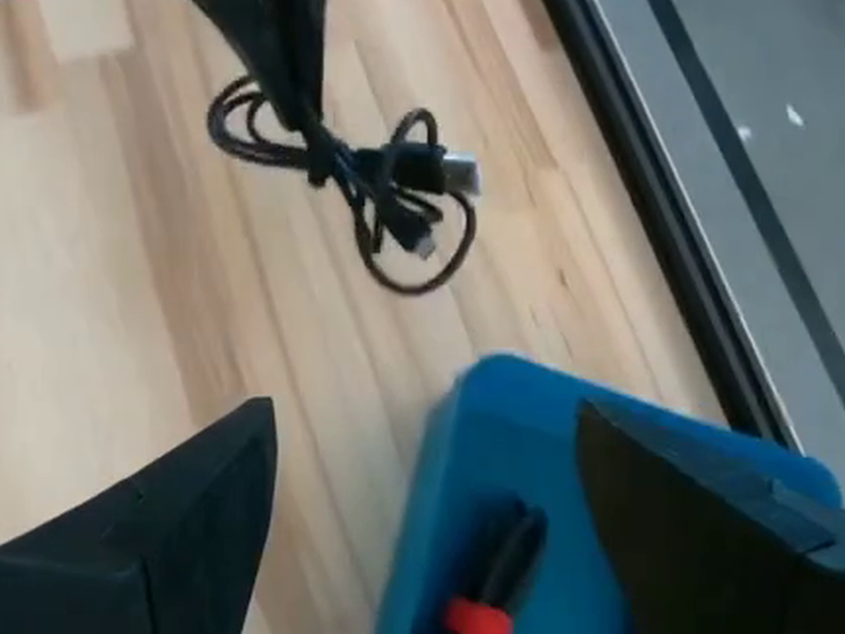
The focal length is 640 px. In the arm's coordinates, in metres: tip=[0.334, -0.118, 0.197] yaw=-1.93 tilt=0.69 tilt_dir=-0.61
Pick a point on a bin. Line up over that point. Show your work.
Bin: pixel (561, 576)
Where the gripper would land: (312, 479)
Error right in the image ≈ 0.124 m
Error up in the image ≈ -0.044 m
Image right, in the arm's axes = (cos(yaw), sin(yaw)) = (cos(-1.93), sin(-1.93)) = (-0.352, -0.936)
Image up, in the arm's axes = (-sin(yaw), cos(yaw)) = (0.936, -0.352)
Move = error right × image right + error up × image up = 0.124 × (-0.352, -0.936) + (-0.044) × (0.936, -0.352) = (-0.085, -0.101) m
New position = tip + move = (0.334, -0.118) + (-0.085, -0.101) = (0.249, -0.219) m
Length of the move = √((-0.085)² + (-0.101)²) = 0.132 m
Lined up before the move (within 0.02 m)? 0.132 ≥ 0.02, so no
